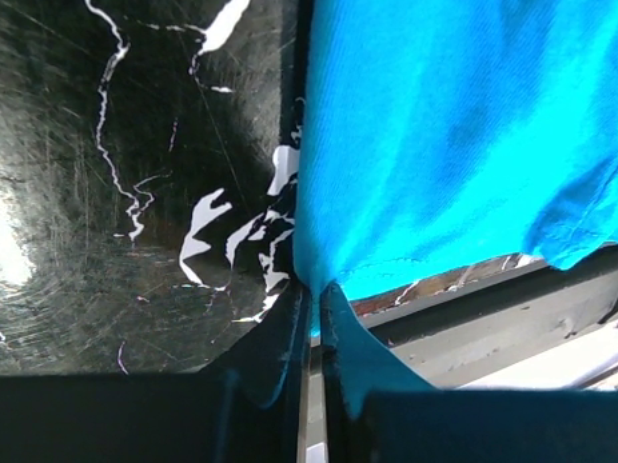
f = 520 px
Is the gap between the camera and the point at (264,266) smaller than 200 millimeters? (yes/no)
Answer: Yes
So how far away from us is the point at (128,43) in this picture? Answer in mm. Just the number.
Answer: 73
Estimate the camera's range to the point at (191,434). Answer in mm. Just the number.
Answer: 32
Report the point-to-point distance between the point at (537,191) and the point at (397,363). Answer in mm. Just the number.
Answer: 91
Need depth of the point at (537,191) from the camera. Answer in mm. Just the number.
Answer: 152
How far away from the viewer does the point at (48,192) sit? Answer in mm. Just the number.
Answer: 89
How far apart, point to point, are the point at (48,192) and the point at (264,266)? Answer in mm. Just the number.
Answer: 59
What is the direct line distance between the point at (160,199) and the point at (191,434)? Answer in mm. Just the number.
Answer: 74
